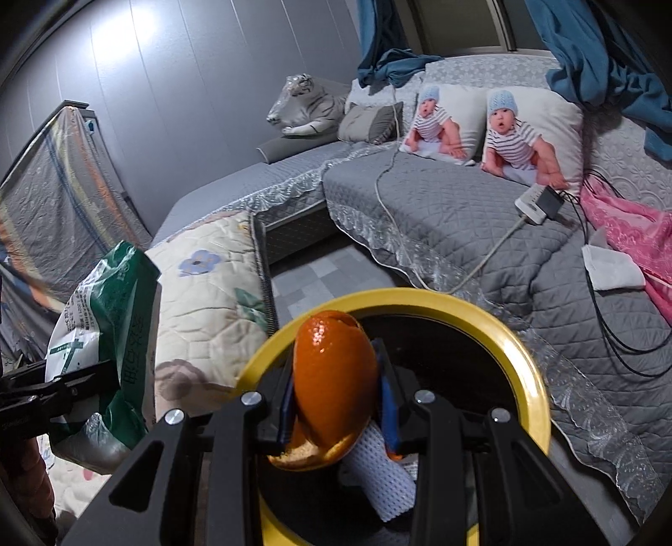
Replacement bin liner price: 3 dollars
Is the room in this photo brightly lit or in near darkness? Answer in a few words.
Brightly lit

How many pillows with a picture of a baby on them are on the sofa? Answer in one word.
Two

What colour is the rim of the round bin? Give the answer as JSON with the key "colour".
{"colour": "yellow"}

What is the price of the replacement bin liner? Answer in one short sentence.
The replacement bin liner costs 3 dollars.

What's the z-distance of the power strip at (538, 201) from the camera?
about 44.1cm

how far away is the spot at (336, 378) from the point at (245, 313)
about 27.8cm

